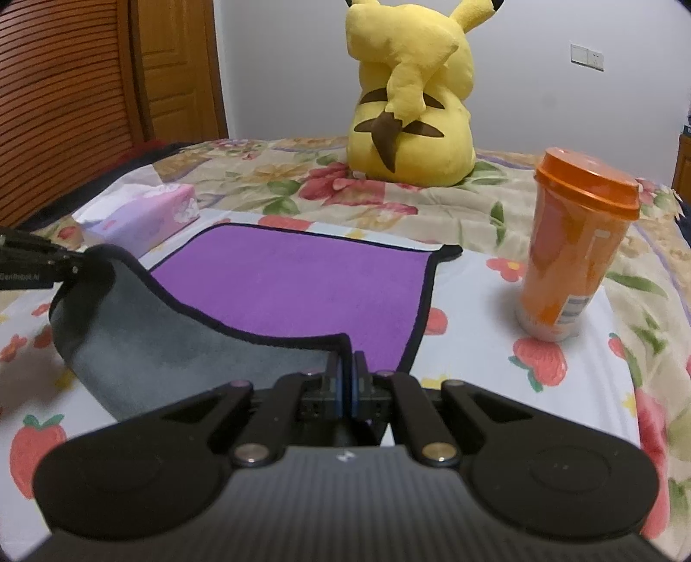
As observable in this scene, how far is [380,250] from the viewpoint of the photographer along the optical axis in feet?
1.045

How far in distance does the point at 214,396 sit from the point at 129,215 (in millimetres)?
351

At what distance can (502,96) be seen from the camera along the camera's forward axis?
3.708ft

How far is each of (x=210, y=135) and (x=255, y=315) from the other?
1787 millimetres

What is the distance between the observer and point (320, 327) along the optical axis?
0.234m

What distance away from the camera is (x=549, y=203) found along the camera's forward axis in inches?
6.74

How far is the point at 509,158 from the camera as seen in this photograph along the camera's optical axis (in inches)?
25.41

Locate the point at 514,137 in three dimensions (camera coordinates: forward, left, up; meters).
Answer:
(1.218, -0.764, 0.670)

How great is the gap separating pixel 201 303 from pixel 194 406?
208mm

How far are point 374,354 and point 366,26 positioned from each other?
1.623 feet

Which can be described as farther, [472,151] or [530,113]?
[530,113]

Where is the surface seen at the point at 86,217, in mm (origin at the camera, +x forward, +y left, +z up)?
(304, 339, 85)

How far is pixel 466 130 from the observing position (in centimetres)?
51.2

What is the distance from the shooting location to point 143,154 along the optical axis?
2.411 feet

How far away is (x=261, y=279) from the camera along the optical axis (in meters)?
0.285

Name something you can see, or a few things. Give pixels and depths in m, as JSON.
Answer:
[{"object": "orange lidded cup", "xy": [575, 247], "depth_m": 0.163}]

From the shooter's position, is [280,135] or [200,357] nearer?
[200,357]

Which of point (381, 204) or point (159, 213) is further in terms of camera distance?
point (381, 204)
